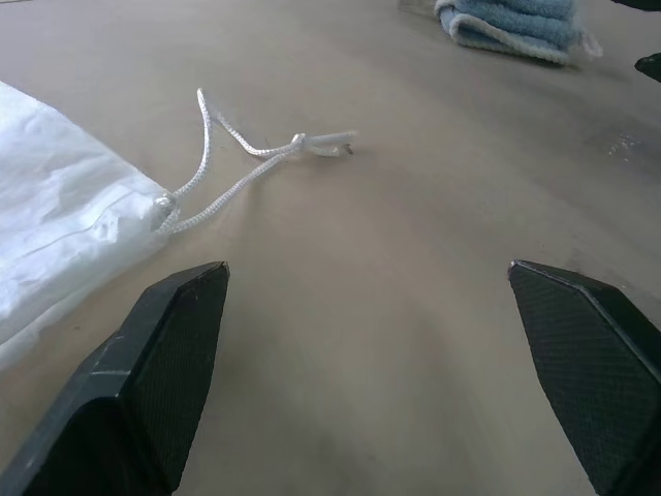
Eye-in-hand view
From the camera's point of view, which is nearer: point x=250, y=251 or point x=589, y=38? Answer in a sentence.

Of the two, point x=250, y=251 and point x=589, y=38, the one nearest the camera is point x=250, y=251.

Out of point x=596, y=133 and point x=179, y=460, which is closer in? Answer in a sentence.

Between point x=596, y=133 and point x=179, y=460, the lens is nearest to point x=179, y=460.

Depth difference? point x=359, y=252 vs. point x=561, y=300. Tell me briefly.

The extra depth of point x=359, y=252 over point x=561, y=300 is 77 millimeters.

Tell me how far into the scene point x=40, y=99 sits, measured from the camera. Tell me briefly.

Judging by eye, point x=40, y=99 is 177 millimeters from the camera.

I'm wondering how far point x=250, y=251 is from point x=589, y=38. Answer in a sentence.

A straight line from point x=589, y=38 to point x=250, y=251 would be 392 millimeters long.

